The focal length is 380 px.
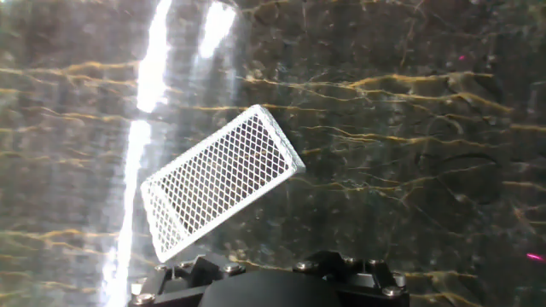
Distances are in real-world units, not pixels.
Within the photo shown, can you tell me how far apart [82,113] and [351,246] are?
0.843 feet

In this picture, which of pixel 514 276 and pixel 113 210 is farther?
pixel 113 210

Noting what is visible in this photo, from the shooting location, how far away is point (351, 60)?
30.4 centimetres

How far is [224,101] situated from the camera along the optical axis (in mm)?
321

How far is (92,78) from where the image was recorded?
344 millimetres

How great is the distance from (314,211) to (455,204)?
4.12 inches

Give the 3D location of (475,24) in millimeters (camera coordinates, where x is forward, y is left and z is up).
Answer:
(289, -149, 94)

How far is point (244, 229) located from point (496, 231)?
0.189 metres

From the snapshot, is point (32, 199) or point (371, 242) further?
point (32, 199)

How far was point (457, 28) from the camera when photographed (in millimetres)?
291

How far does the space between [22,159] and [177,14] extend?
7.55 inches

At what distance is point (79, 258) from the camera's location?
0.335m

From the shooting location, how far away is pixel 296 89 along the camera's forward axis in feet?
1.020

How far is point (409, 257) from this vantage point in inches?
11.45

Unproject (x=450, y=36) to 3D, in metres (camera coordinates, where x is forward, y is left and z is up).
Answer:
(0.292, -0.132, 0.086)

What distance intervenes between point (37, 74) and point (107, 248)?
0.171 m

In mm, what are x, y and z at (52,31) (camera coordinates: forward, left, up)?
(354, 204, 108)

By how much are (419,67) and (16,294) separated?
39.3cm

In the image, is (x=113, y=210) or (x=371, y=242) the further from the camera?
(x=113, y=210)

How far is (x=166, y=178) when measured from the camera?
32.0cm

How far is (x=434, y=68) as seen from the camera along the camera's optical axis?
29.3cm
